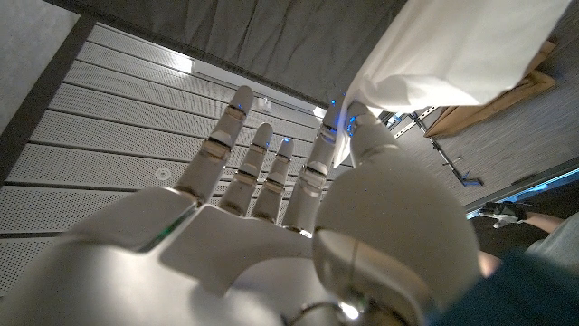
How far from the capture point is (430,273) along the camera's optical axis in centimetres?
4.8

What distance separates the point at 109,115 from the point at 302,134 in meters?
1.397

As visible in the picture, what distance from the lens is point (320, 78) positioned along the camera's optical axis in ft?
2.597

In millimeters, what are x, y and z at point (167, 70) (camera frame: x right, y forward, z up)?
(-919, 1489, 680)

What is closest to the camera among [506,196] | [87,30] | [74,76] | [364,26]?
[364,26]

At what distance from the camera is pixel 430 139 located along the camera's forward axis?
2012 mm

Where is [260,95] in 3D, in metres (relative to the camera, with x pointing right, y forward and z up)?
(-0.321, 1.987, 0.677)

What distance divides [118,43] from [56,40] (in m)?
0.313

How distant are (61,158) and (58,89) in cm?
40.0

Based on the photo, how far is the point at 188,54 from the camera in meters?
0.634

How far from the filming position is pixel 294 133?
1.905 meters

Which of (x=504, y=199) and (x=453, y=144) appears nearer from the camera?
(x=504, y=199)

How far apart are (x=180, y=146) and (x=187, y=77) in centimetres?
62.6

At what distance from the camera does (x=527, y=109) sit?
1.472 metres

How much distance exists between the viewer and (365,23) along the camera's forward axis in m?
0.666

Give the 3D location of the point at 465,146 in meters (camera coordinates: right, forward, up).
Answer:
(1.515, 1.777, 0.195)

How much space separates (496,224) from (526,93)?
89.2cm

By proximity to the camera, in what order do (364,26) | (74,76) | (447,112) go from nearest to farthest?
(364,26) < (74,76) < (447,112)

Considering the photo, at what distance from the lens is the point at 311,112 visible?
2.280 m

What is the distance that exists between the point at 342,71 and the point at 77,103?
132.8 cm

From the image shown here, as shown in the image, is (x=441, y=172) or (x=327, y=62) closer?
(x=327, y=62)

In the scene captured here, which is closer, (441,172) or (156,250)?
(156,250)

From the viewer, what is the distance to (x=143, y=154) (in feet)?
3.598
